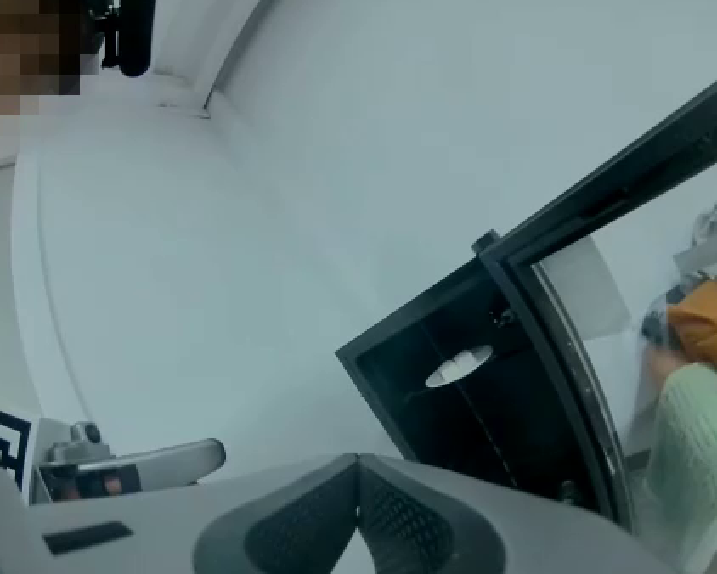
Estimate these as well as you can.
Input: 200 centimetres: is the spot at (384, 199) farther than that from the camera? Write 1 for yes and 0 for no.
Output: 0
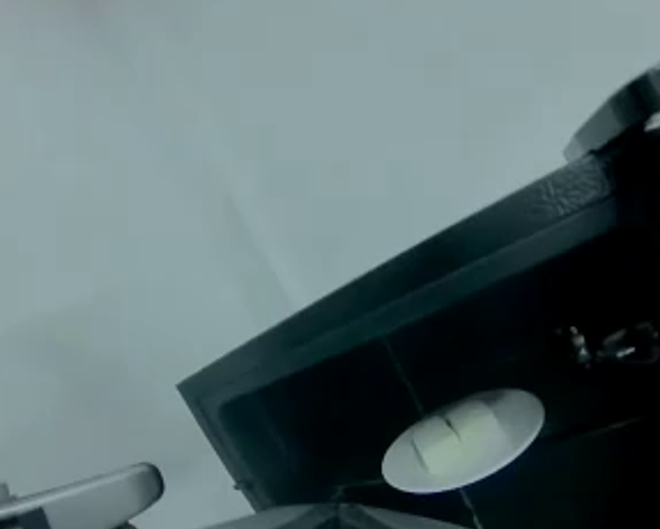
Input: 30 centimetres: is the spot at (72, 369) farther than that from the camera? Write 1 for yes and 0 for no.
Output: 1
